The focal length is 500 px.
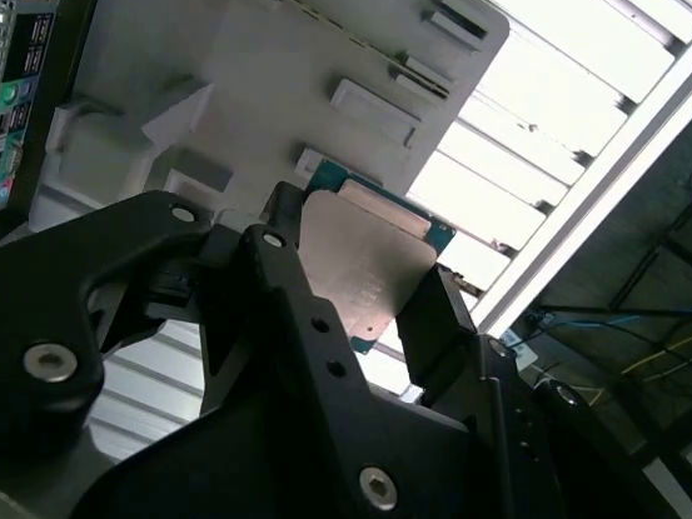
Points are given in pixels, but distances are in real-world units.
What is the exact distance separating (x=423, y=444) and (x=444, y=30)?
0.833 ft

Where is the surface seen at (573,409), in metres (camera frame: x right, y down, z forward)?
(0.049, 0.033, 0.108)

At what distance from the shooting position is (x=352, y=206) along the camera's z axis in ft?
0.444

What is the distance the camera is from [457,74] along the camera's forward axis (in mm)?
303

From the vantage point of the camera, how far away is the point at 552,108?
32.2cm

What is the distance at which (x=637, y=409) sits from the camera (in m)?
1.419

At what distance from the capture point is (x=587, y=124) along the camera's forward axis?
1.075ft

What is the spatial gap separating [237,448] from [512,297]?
34.8 cm

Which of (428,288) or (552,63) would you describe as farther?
(552,63)

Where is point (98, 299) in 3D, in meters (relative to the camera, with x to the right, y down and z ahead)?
(-0.041, 0.007, 0.081)

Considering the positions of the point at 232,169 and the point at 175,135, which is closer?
the point at 175,135

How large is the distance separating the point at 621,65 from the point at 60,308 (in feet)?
1.136

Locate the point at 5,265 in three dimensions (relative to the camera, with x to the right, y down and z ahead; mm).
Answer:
(-49, 1, 69)

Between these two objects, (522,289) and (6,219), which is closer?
(6,219)

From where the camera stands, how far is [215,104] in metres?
0.307

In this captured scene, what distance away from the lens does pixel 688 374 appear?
1.483 meters

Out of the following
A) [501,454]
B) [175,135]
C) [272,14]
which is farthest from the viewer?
[272,14]

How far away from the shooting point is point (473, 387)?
105 mm

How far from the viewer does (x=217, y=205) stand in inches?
13.25

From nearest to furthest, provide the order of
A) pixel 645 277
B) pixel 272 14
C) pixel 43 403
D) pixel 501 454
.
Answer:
1. pixel 43 403
2. pixel 501 454
3. pixel 272 14
4. pixel 645 277

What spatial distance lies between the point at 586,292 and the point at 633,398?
1.248 ft

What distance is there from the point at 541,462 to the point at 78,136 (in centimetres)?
17.9

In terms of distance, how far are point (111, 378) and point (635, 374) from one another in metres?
1.512
